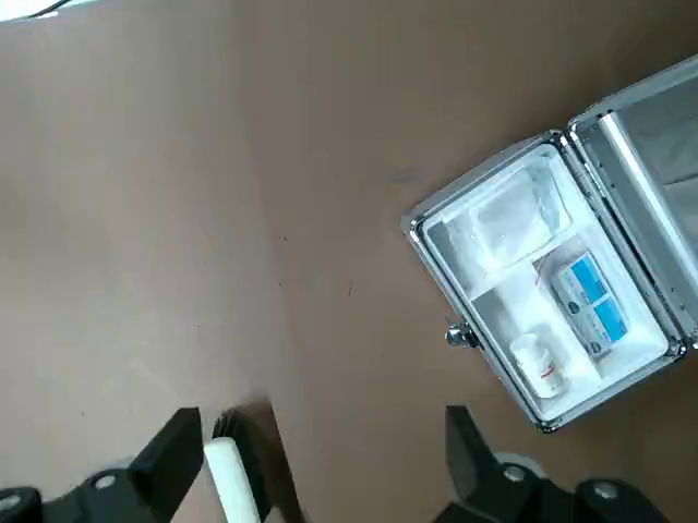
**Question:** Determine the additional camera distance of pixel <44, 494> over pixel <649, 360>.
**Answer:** 15.5cm behind.

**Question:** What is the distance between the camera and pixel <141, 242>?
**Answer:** 50.8cm, roughly.

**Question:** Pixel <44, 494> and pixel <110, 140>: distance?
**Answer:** Best guess: 47.5cm.

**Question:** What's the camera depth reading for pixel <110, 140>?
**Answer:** It's about 49.1cm away.

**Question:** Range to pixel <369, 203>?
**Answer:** About 49.6cm.

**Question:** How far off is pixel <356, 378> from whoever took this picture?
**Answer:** The depth is 52.7cm.

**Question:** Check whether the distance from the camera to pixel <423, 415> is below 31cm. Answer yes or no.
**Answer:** No

